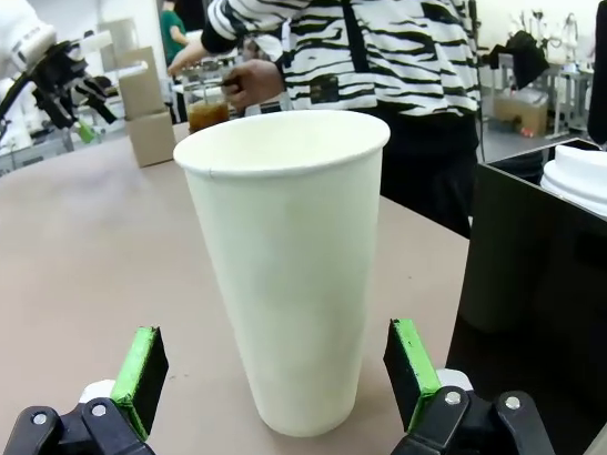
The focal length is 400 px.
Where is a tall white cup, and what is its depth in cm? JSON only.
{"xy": [285, 266], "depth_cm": 14.7}
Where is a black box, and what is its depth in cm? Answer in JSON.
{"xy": [529, 289], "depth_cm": 14.9}
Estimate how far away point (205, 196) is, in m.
0.14
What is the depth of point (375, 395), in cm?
22.7
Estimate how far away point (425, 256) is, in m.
0.35
